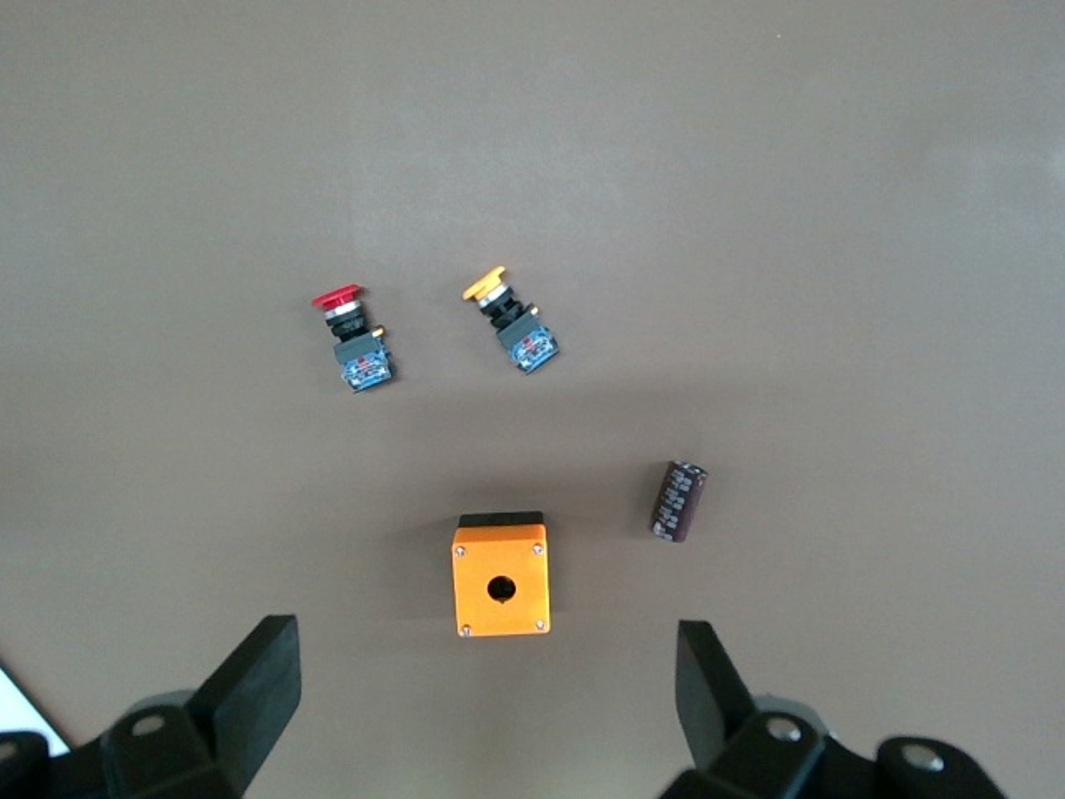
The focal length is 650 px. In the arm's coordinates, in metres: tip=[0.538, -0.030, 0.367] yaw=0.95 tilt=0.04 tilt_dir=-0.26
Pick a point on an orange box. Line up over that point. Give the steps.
Orange box: pixel (496, 548)
Spot straight below the gripper: (512, 406)
Gap right in the picture ≈ -0.014 m
Gap up in the picture ≈ -0.101 m
Picture right, in the arm's axes = (cos(yaw), sin(yaw)) = (cos(0.95), sin(0.95)) = (0.582, 0.813)
Picture up, in the arm's axes = (-sin(yaw), cos(yaw)) = (-0.813, 0.582)
Move = gap right × picture right + gap up × picture up = -0.014 × (0.582, 0.813) + (-0.101) × (-0.813, 0.582) = (0.074, -0.070) m
New position = tip + move = (0.538, -0.030) + (0.074, -0.070) = (0.612, -0.100) m
Length of the move = √(0.074² + (-0.070)²) = 0.102 m
Lined up before moving (within 0.02 m)? 0.102 ≥ 0.02, so no
